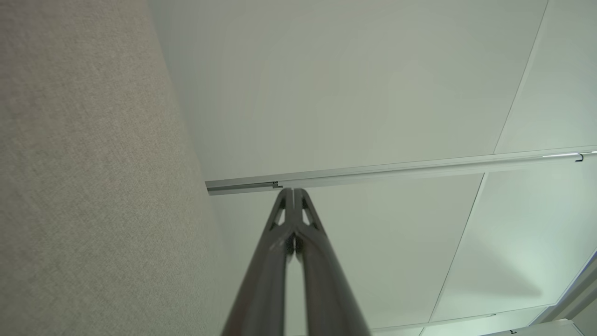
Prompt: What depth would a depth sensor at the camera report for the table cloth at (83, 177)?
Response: 165 mm

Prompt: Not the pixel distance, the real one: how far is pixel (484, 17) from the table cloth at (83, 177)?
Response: 710 mm

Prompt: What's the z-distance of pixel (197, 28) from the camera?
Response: 435 mm

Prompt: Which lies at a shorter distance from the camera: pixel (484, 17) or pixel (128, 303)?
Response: pixel (128, 303)

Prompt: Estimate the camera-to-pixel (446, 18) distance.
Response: 454 mm

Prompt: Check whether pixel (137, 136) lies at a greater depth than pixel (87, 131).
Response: yes

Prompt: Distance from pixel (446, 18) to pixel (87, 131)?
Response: 621 mm

